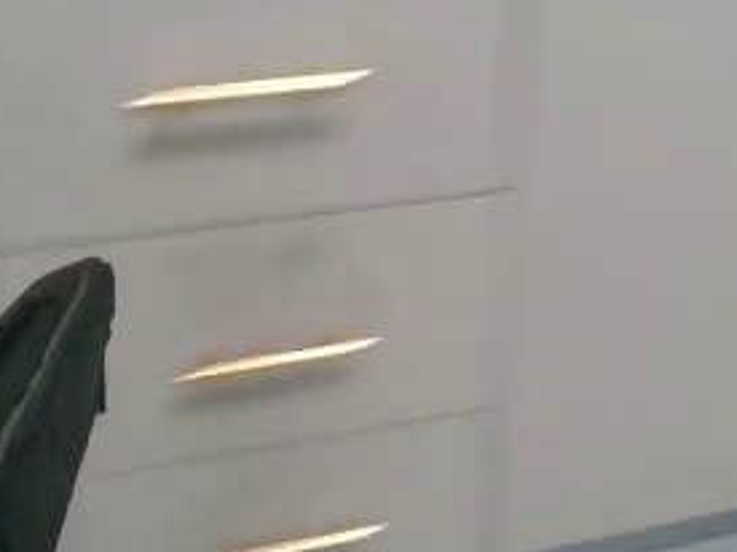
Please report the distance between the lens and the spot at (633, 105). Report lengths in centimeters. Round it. About 70 cm.
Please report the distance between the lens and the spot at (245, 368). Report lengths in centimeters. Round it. About 73 cm.
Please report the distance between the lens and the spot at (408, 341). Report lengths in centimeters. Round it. About 77 cm.
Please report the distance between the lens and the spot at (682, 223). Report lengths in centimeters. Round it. About 78 cm.
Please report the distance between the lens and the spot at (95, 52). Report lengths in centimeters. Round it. About 58 cm.
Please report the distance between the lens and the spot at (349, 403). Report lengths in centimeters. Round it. About 79 cm.
